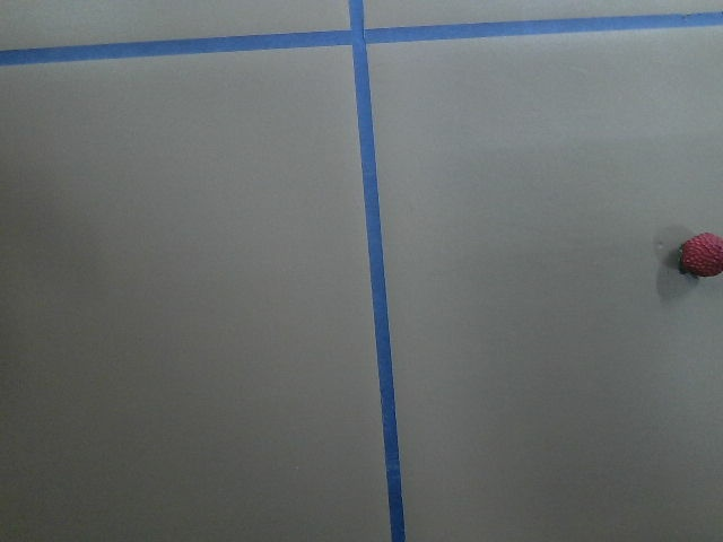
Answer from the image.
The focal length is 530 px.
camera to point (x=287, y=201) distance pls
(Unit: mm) 358
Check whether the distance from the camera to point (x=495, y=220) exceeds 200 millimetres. yep
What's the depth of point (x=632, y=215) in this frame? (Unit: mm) 375
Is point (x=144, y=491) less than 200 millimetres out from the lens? nope
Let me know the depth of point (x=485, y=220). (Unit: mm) 368
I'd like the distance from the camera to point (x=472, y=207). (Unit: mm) 367
